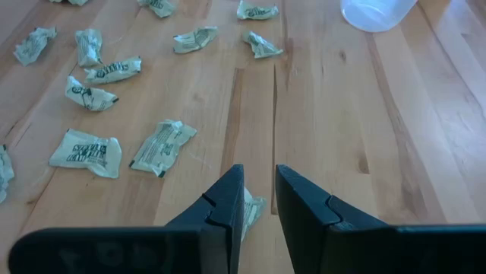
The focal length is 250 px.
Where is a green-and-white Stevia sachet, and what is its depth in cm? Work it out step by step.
Position in the image: (27, 52)
Edges: (18, 60), (54, 27)
Apparent size = sqrt((54 - 18)**2 + (60 - 27)**2) = 49 px
Real size ~ 5.3 cm
Depth = focal length * real size / apparent size = 250 * 5.3 / 49 = 27.0 cm
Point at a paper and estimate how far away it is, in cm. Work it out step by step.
Position in the image: (156, 156)
Edges: (145, 170), (181, 122)
Apparent size = sqrt((181 - 145)**2 + (170 - 122)**2) = 60 px
Real size ~ 5.3 cm
Depth = focal length * real size / apparent size = 250 * 5.3 / 60 = 22.1 cm
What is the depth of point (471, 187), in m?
0.22
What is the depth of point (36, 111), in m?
0.22
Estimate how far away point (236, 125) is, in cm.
23.3
